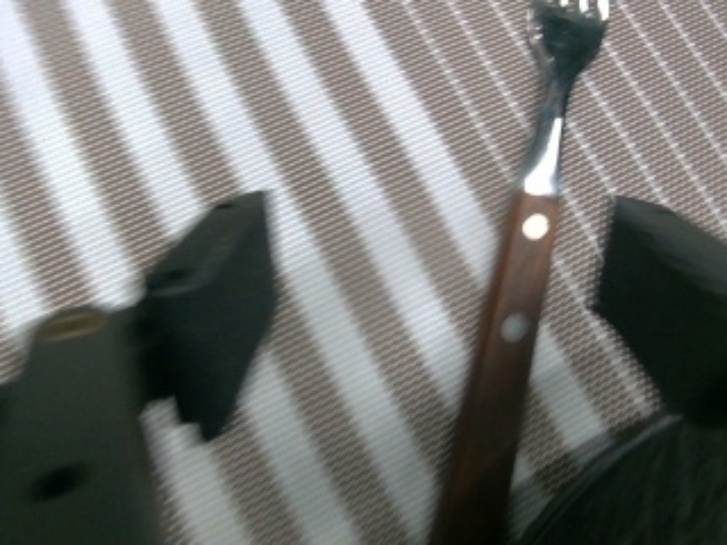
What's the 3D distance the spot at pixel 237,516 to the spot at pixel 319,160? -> 9.0 cm
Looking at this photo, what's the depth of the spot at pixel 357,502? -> 11.6 cm
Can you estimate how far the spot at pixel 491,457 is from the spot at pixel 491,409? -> 1.1 cm
